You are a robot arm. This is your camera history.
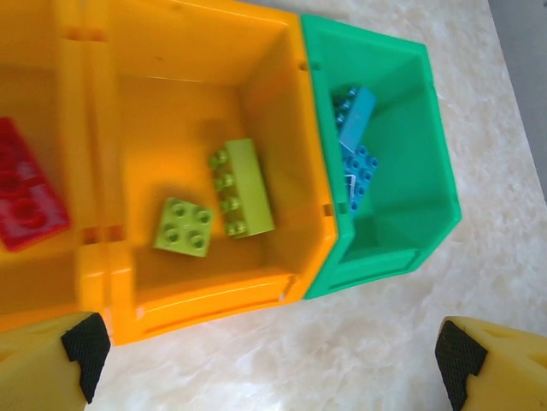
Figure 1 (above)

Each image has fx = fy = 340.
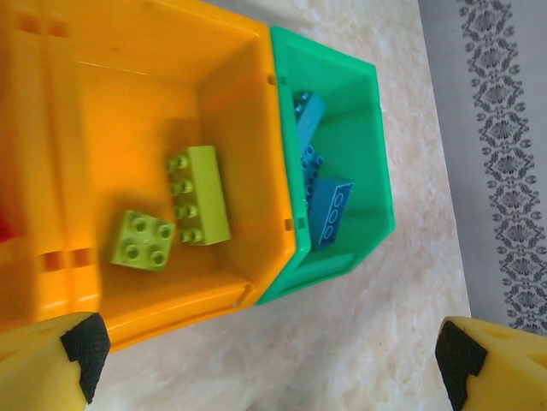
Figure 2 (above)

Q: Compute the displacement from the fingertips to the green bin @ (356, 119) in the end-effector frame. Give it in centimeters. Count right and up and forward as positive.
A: 7.4, 1.3, 22.7
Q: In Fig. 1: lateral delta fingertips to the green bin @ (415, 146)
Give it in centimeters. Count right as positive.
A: 11.7
